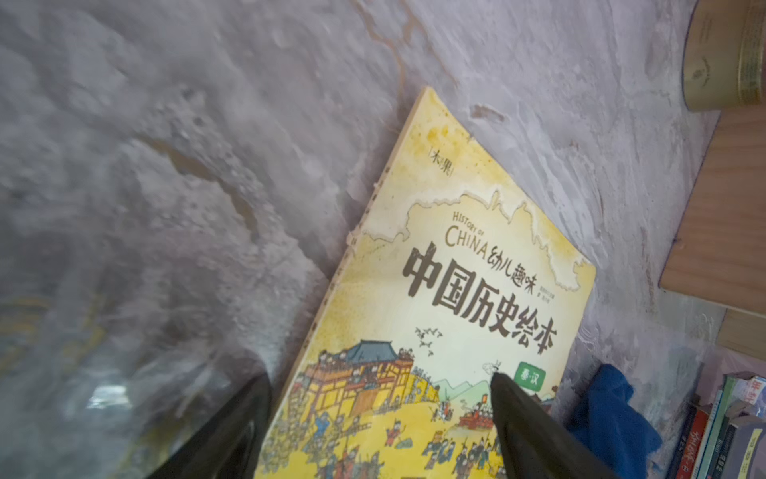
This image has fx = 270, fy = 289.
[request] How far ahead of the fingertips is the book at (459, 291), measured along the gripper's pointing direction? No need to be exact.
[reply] 5 cm
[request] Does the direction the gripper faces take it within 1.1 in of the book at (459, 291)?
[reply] no
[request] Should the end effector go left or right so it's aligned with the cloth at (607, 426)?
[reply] right
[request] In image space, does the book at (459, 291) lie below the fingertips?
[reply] no
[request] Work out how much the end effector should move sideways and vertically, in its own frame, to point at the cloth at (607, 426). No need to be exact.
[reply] 18 cm to the right, then 14 cm down
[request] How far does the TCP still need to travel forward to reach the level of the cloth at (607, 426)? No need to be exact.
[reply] 6 cm
